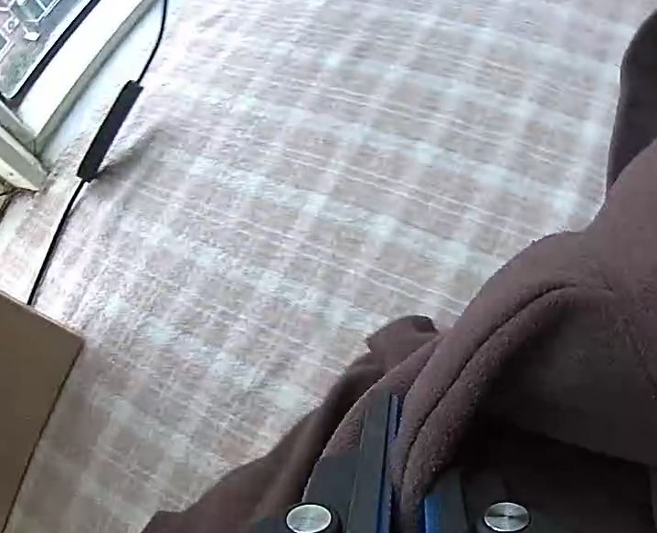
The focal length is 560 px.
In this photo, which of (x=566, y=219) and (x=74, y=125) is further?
(x=74, y=125)

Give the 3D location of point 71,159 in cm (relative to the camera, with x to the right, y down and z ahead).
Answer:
(-18.9, -7.6, 37.6)

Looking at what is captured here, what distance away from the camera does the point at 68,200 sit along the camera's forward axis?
366mm

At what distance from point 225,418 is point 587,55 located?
0.304 m

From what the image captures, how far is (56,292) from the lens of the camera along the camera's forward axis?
1.127ft

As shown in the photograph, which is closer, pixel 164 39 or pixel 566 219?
pixel 566 219

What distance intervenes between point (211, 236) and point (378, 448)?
24.9cm

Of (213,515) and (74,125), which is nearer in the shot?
(213,515)

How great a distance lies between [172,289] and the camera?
1.054 feet

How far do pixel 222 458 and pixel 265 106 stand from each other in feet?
0.705

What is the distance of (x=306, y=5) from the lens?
0.377 m

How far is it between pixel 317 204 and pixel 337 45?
120mm

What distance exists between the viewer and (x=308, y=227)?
1.027 feet

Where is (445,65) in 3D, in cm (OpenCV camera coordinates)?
(7.1, -12.6, 33.0)

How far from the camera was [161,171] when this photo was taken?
0.354 meters

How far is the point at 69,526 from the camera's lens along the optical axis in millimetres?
279

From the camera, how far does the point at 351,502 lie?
0.083 metres

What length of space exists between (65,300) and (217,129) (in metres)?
0.149

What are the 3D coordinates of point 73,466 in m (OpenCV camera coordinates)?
(-0.154, 0.117, 0.294)

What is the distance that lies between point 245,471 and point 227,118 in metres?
0.218

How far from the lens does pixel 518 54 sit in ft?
1.053
